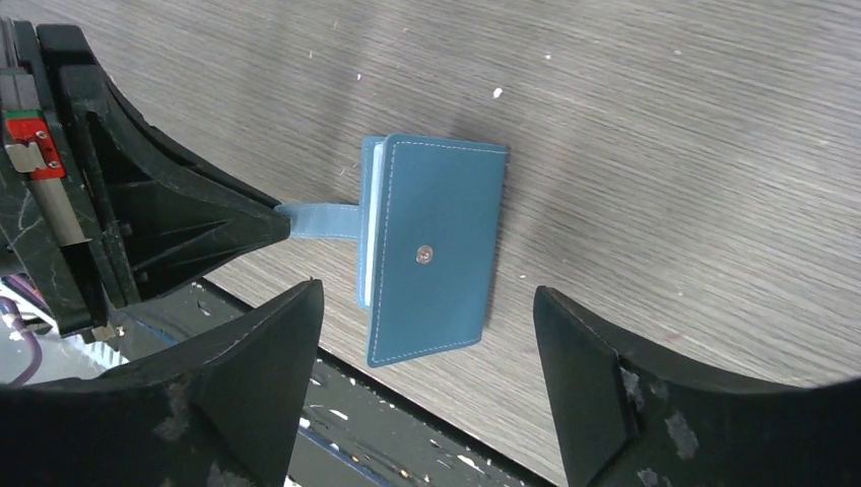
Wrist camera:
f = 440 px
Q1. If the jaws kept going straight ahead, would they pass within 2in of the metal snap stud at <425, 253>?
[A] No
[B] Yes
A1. [B]

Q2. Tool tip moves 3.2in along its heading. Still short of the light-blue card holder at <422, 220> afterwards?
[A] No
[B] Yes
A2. [A]

